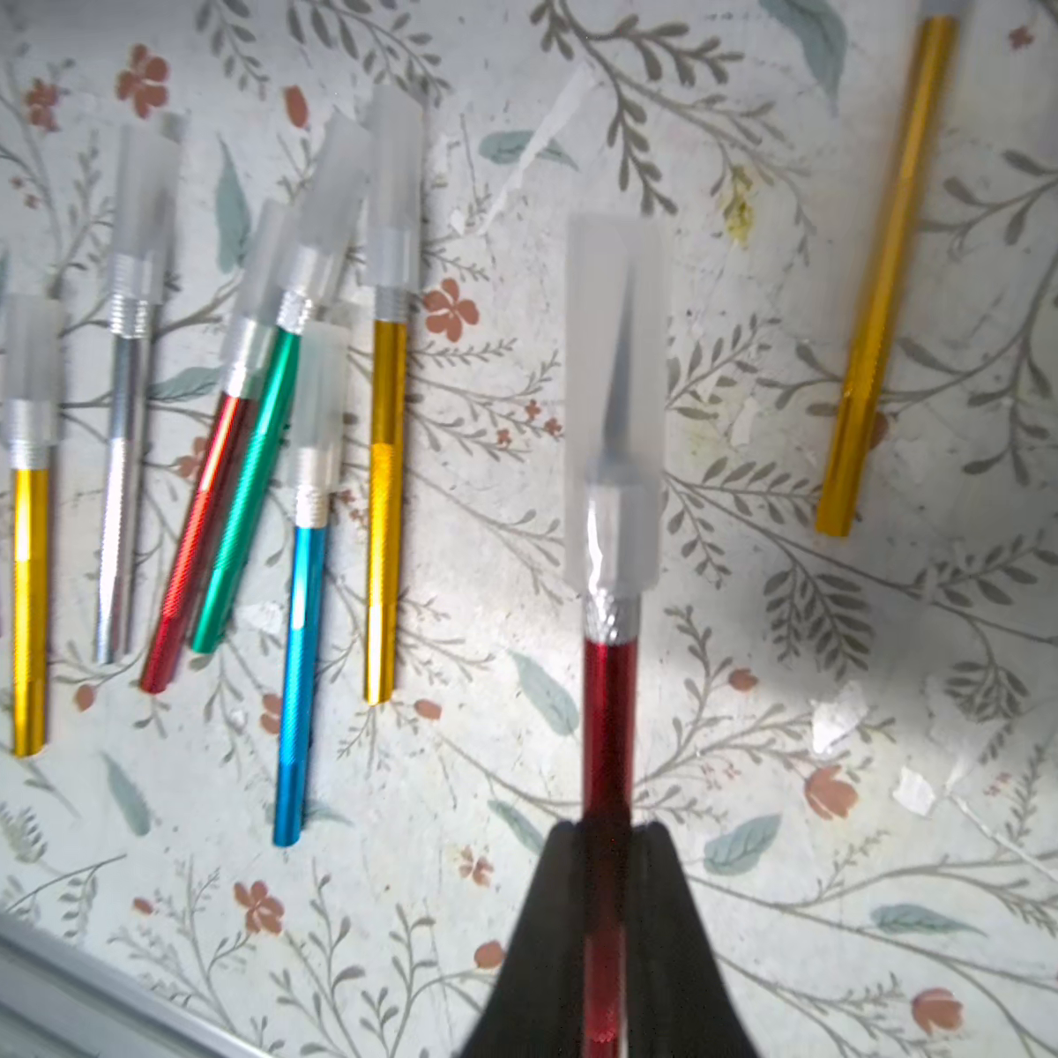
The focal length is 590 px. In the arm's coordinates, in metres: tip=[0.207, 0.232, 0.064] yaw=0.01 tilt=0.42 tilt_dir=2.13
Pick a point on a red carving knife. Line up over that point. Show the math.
Red carving knife: at (608, 724)
Spot straight below the gripper: (670, 712)
Offset right in the picture ~ 0.001 m
Offset up in the picture ~ 0.026 m (measured in the arm's xy plane; from this camera angle, the point appears below the landing spot)
Picture right, in the arm's axes = (cos(yaw), sin(yaw)) = (cos(0.01), sin(0.01)) = (1.000, 0.010)
Picture up, in the arm's axes = (-sin(yaw), cos(yaw)) = (-0.010, 1.000)
Move = offset right * picture right + offset up * picture up = 0.001 * (1.000, 0.010) + 0.026 * (-0.010, 1.000) = (0.001, 0.026) m
New position = tip + move = (0.207, 0.232) + (0.001, 0.026) = (0.208, 0.258) m
Distance to move = sqrt(0.001**2 + 0.026**2) = 0.026 m
Lined up to begin with (within 0.02 m)? 0.026 >= 0.02, so no
